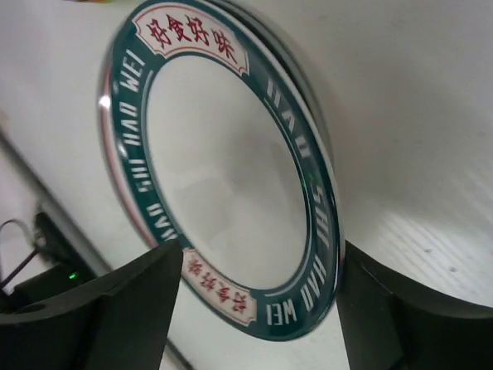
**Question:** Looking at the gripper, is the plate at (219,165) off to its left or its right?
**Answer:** I'm going with left.

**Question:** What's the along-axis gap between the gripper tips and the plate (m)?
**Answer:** Close to 0.060 m.

